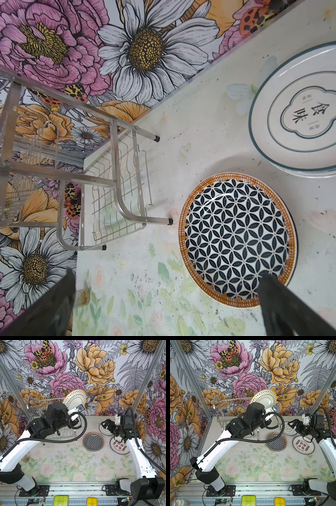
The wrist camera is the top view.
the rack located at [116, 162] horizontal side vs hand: left
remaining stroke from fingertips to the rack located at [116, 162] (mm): 317
